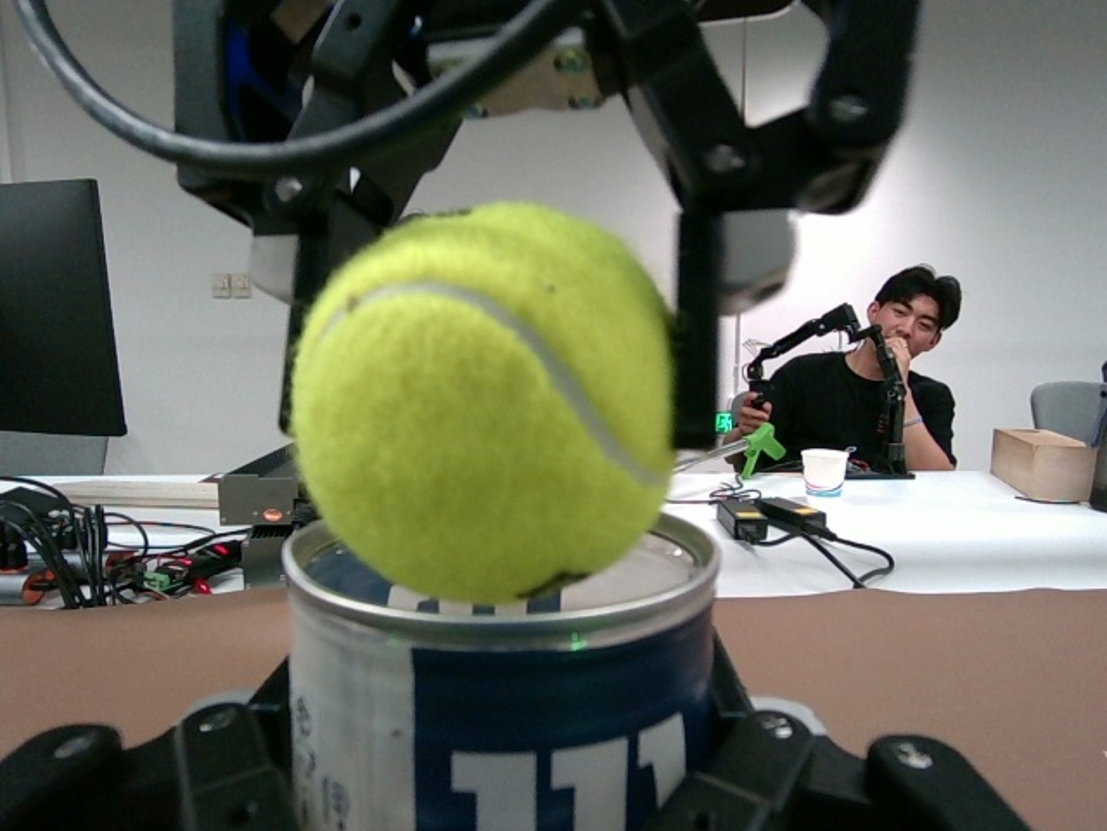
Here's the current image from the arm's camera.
the can at column 504, row 710 to the ball at column 485, row 397 dist (centimetres):
4.2
true width of the ball (centimetres):
5.2
the ball depth estimate (centimetres):
7.9
camera range to the can (centimetres):
8.7
